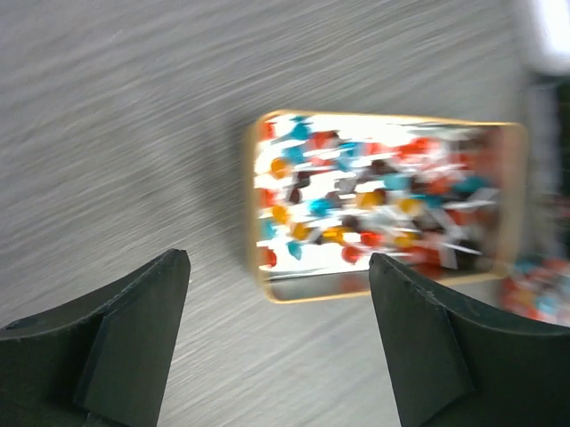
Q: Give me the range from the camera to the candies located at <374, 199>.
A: 26.8 cm
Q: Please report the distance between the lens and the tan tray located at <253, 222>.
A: 24.6 cm
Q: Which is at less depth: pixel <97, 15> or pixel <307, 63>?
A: pixel <97, 15>
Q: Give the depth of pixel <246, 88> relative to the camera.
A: 23.8 cm
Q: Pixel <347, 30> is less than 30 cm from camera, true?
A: yep
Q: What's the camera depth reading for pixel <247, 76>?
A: 23.7 cm
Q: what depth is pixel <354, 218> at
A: 26.5 cm
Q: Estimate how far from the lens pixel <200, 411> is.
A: 25.8 cm
